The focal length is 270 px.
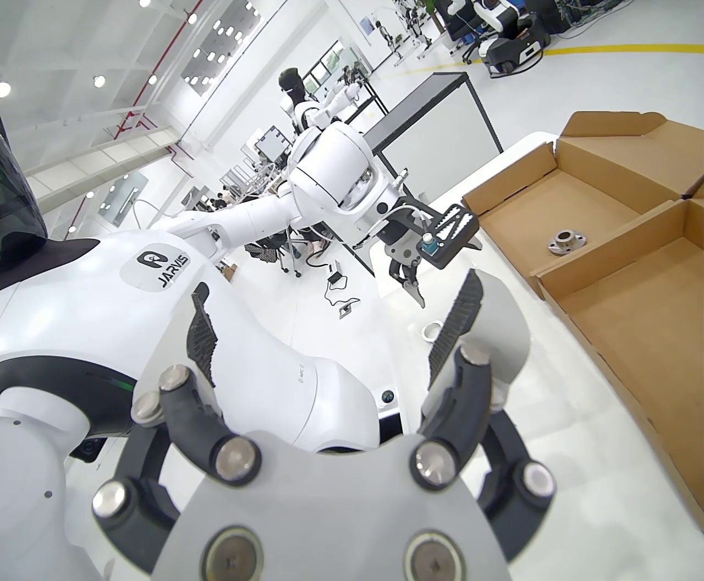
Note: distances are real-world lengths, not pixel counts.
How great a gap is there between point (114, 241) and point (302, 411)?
0.38 meters

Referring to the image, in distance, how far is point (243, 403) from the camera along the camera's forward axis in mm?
387

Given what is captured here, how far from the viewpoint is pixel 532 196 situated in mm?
569

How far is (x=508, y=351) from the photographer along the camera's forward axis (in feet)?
0.25

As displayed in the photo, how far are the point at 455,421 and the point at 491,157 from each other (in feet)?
3.99

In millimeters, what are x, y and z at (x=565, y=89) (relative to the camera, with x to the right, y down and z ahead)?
(1828, -1546, 1896)

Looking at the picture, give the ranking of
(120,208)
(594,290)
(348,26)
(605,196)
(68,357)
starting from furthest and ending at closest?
(120,208) → (348,26) → (605,196) → (594,290) → (68,357)

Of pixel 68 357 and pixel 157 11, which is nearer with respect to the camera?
pixel 68 357

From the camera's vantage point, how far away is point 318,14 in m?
4.04

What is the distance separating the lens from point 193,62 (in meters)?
4.58

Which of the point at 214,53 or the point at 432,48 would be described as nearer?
the point at 432,48

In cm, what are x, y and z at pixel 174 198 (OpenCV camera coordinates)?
(-351.7, -180.0, 560.0)

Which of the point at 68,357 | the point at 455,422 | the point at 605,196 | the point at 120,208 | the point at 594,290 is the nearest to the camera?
the point at 455,422

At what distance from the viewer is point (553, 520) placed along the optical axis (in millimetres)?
261

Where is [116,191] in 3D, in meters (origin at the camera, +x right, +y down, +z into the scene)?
(-4.455, -1.834, 5.148)

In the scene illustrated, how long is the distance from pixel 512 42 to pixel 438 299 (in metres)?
3.65

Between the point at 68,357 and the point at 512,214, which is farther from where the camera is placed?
the point at 512,214

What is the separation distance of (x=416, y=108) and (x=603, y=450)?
1.02 meters

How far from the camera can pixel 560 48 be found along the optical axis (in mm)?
2308

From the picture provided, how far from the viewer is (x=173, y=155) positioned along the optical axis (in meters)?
5.51

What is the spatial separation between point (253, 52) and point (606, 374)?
6102 millimetres

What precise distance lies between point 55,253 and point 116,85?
597.7 cm

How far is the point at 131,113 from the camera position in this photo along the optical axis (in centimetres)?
485.2
